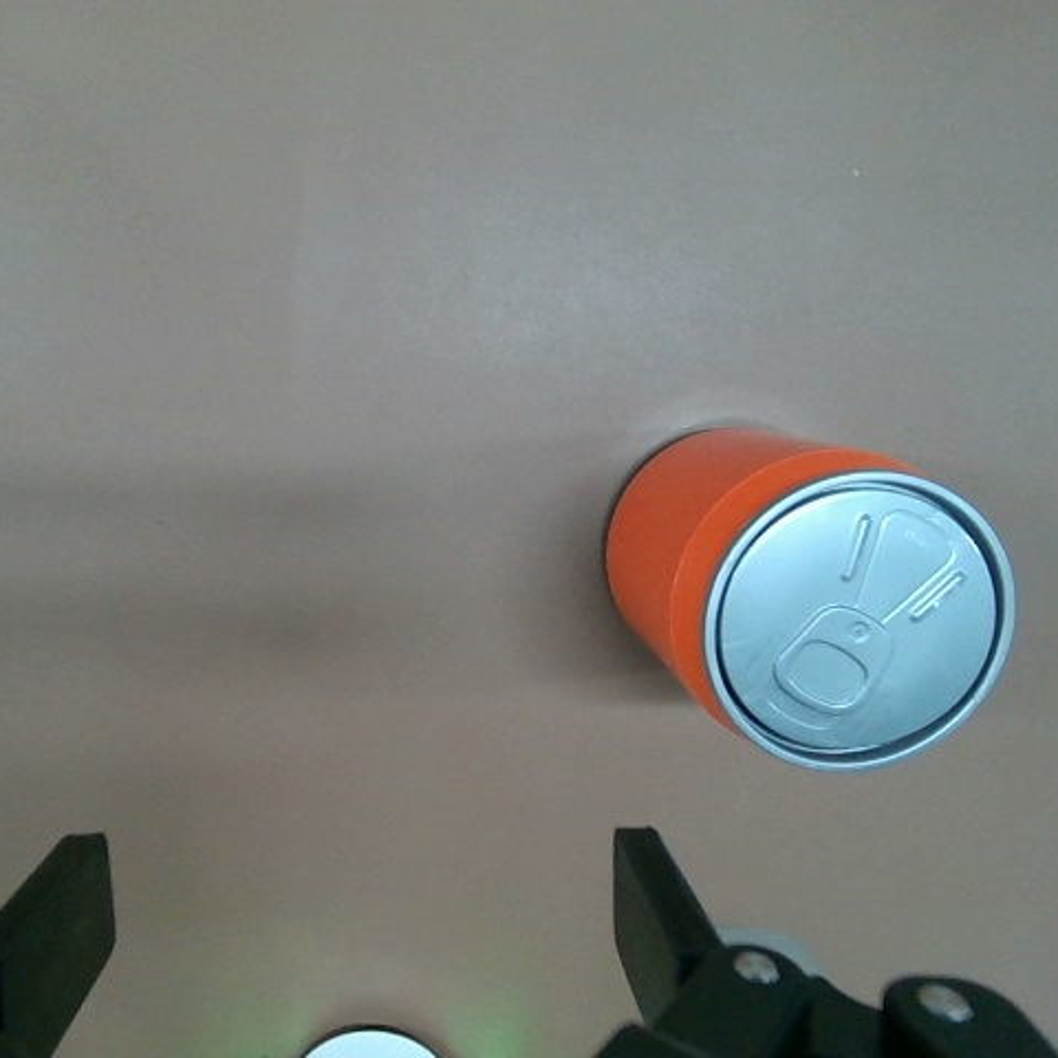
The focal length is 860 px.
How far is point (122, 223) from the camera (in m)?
0.60
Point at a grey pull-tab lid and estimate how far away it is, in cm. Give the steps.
Position in the image: (858, 633)
Opposite edges: (712, 678), (1005, 561)
Size in pixels = sqrt((1005 - 712)^2 + (678 - 561)^2) = 315 px
Real size ≈ 16.1 cm
Distance from the camera = focal length * real size / size in pixels = 860 * 16.1 / 315 = 44.0 cm
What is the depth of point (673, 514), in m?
0.52
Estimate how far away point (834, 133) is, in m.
0.59
